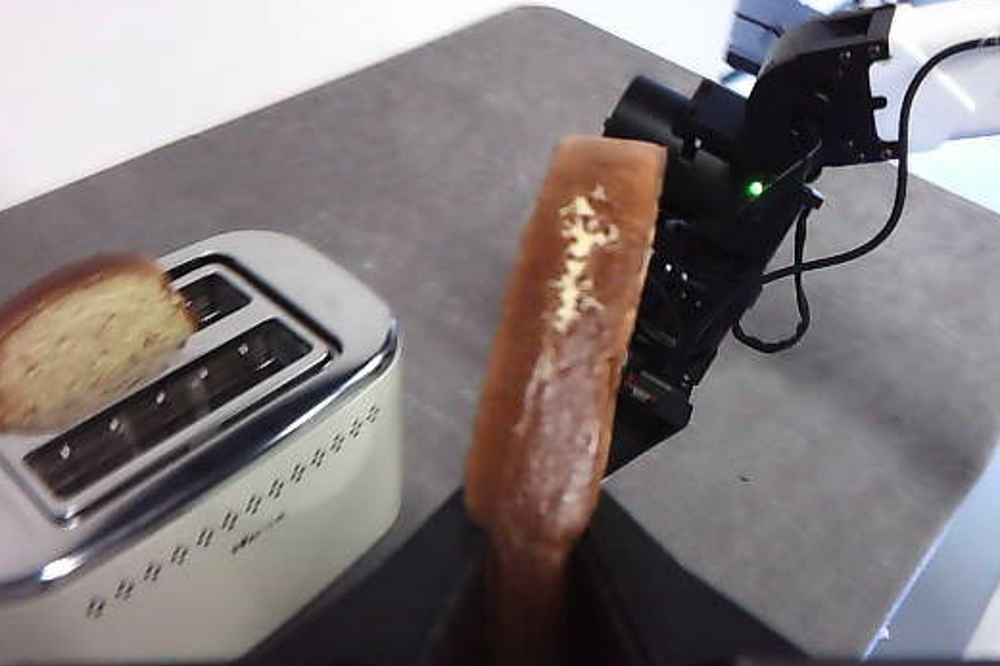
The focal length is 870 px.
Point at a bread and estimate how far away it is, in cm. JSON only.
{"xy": [98, 327], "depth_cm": 44.0}
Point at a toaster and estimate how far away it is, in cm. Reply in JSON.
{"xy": [162, 528], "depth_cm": 39.3}
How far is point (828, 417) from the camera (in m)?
0.706
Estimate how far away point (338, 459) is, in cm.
47.7
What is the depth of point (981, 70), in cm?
41.1
